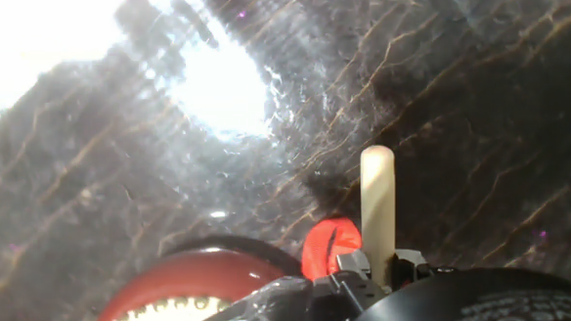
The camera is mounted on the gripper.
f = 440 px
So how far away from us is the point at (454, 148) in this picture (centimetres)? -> 37.3cm or so.
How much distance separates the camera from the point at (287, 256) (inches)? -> 15.4in or so.
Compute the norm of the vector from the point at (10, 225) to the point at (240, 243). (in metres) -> They're about 0.198m apart.
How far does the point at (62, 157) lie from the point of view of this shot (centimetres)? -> It's roughly 38.1cm from the lens.
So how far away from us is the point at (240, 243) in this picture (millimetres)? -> I'd say 390mm.
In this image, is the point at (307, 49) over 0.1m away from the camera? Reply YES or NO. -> YES.
